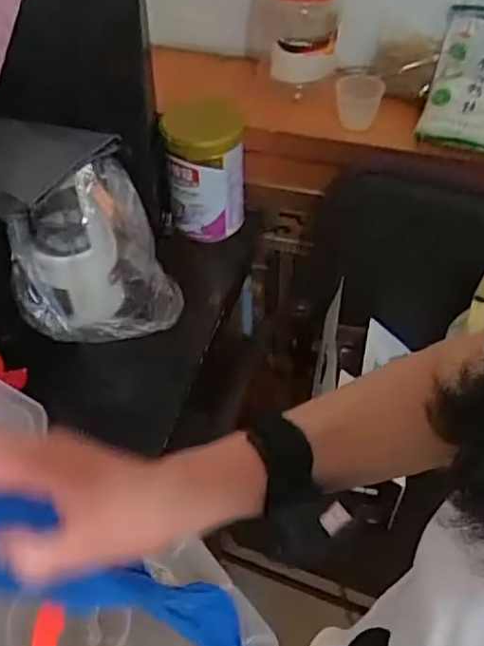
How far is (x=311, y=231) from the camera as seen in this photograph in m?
1.300

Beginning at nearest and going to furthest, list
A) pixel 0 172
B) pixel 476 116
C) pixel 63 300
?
pixel 0 172 < pixel 63 300 < pixel 476 116

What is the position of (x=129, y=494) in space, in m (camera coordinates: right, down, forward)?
(-0.060, 0.091, 0.330)

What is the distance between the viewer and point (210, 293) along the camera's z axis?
1.286 meters

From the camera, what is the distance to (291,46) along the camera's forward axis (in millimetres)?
1175

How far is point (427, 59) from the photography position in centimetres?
125.4

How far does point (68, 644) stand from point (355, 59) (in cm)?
115.1

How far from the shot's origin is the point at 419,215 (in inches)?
42.55

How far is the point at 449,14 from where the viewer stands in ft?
3.987

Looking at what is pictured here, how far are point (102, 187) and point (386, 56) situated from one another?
2.091 ft

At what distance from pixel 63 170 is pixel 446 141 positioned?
24.08 inches

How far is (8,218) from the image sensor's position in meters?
0.876

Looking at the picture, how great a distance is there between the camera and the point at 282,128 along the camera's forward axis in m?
1.170

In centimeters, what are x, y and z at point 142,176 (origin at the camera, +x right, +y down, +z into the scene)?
(-16.9, -24.3, 112.8)

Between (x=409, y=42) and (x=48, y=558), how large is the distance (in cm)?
118.2

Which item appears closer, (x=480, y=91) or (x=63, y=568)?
(x=63, y=568)

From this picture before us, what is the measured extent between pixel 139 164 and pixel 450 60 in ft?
1.778

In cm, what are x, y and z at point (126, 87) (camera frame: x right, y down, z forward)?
(-17.4, -34.7, 101.5)

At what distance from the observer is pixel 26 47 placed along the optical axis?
895 mm

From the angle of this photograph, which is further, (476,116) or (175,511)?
(476,116)

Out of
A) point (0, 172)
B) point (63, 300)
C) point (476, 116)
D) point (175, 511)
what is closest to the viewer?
point (175, 511)

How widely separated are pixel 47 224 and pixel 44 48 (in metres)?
0.227

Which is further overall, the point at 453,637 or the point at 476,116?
the point at 476,116
